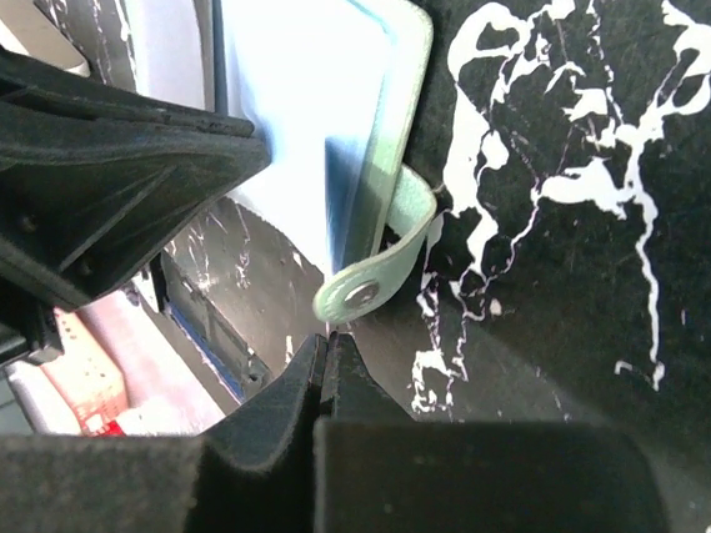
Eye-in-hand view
Question: Which is nearest the camera out of pixel 425,71 and pixel 188,186?
Answer: pixel 425,71

Question: Tell me how far into the scene pixel 514,327 sits, measured from the camera. Measure in cm. No need to be exact.
Answer: 14 cm

Question: Camera distance of pixel 397,34, in cm? No need to be exact.
Answer: 13 cm

